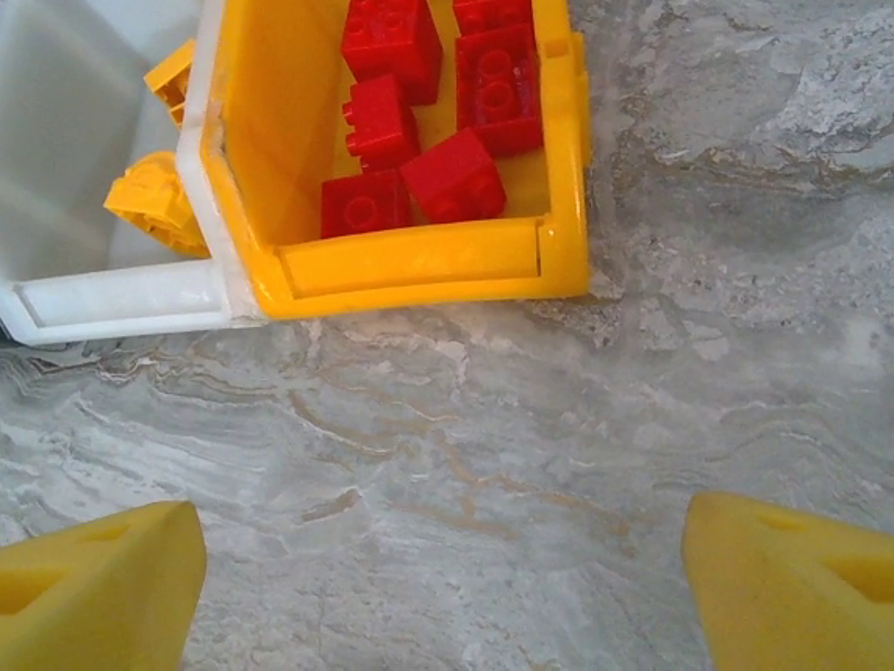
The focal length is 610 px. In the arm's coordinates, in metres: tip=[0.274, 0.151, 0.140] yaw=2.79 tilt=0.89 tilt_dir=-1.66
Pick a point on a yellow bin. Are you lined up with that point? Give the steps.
Yellow bin: pixel (404, 257)
Going straight down, the gripper lands at: (556, 542)
Offset right in the picture ≈ -0.038 m
Offset up in the picture ≈ 0.091 m
Picture right, in the arm's axes = (cos(yaw), sin(yaw)) = (cos(2.79), sin(2.79)) = (-0.939, 0.344)
Picture up, in the arm's axes = (-sin(yaw), cos(yaw)) = (-0.344, -0.939)
Move = offset right · picture right + offset up · picture up = -0.038 · (-0.939, 0.344) + 0.091 · (-0.344, -0.939) = (0.004, -0.099) m
Target = tip + move = (0.274, 0.151) + (0.004, -0.099) = (0.278, 0.052) m
Distance to move = √(0.004² + (-0.099)²) = 0.099 m
Lined up (within 0.02 m)? 0.099 ≥ 0.02, so no
